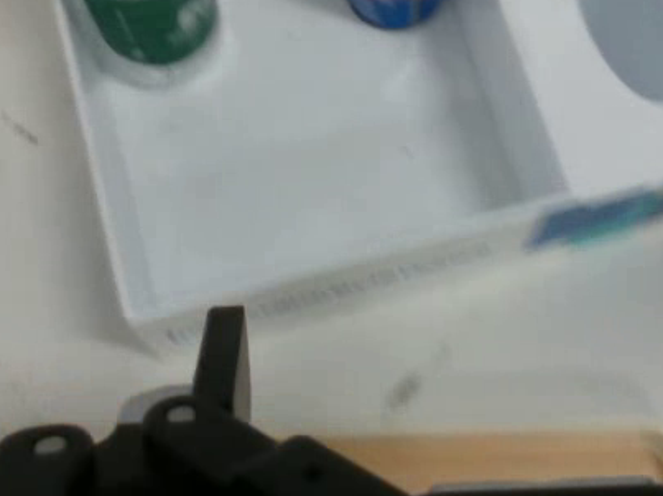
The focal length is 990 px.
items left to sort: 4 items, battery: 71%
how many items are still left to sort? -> 4 items
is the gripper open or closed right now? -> i can't tell for sure, since only part of the gripper is in view.
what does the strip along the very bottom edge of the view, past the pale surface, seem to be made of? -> the tan strip looks like it's made of wood.
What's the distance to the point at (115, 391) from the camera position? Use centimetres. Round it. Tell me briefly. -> About 47 centimeters from the camera.
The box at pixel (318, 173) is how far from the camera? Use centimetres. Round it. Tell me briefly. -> Close to 50 centimeters.
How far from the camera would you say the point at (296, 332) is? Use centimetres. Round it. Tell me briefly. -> 48 centimeters or so.
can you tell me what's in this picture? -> a blurry close-up of a white open box or tray with a green thing and a blue thing near its far side, sitting on a pale scuffed surface with black gripper parts at the bottom.
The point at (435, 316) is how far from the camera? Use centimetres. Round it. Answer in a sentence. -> I'd estimate 48 centimeters.
